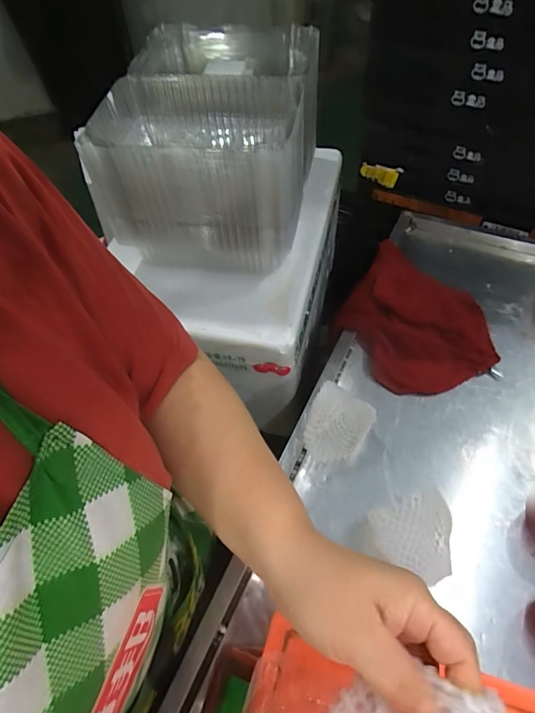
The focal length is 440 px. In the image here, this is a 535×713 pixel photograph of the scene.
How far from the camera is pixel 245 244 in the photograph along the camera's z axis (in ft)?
2.138

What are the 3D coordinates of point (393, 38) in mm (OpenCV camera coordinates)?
(266, -674, 929)

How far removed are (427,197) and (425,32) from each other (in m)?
0.300

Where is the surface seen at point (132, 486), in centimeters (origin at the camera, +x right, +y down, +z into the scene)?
(-7.8, 7.5, 25.4)

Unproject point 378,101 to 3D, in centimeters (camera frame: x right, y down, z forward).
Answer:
(29.6, -68.4, 117.5)

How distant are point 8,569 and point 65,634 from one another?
0.056 meters

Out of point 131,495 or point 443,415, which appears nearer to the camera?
point 131,495

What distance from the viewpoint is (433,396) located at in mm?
633

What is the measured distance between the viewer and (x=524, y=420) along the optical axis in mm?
604

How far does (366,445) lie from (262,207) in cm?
35.1

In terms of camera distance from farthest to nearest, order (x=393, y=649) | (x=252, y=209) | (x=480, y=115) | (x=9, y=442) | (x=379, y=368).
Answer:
(x=480, y=115), (x=379, y=368), (x=252, y=209), (x=393, y=649), (x=9, y=442)

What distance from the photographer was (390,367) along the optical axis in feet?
2.146

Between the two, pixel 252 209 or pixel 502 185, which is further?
pixel 502 185

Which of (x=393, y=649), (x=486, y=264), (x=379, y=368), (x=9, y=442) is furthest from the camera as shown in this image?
(x=486, y=264)

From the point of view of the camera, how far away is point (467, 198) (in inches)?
33.20

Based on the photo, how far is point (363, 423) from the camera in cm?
56.0

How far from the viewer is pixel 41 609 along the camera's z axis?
8.36 inches

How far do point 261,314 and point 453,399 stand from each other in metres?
0.304

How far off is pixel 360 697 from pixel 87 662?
147mm

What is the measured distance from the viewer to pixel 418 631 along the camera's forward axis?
9.48 inches

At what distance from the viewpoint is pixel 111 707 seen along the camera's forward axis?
0.277 metres

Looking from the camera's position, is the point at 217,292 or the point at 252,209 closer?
the point at 252,209

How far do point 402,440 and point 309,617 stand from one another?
1.287ft
